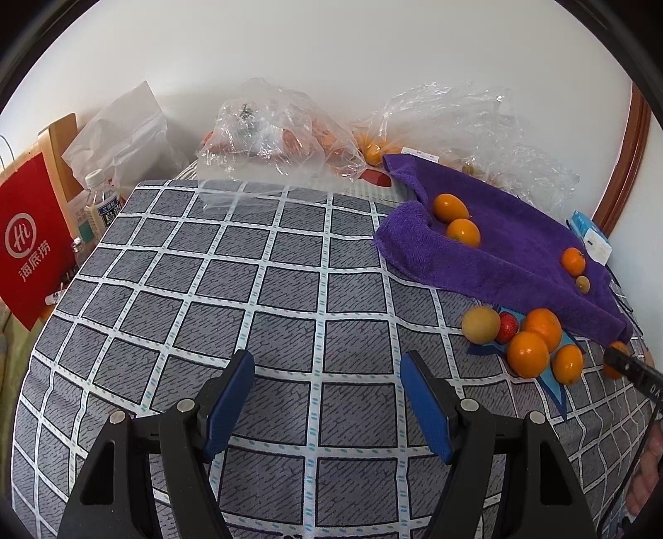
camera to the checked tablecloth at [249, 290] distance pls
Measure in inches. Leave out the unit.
6.1

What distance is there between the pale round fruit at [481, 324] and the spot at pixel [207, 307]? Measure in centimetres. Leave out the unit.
17.0

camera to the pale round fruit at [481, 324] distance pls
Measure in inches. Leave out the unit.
5.5

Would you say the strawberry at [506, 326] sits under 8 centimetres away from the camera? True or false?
false

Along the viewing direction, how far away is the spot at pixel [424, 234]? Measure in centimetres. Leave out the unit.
16.5

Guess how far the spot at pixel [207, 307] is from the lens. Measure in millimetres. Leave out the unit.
142

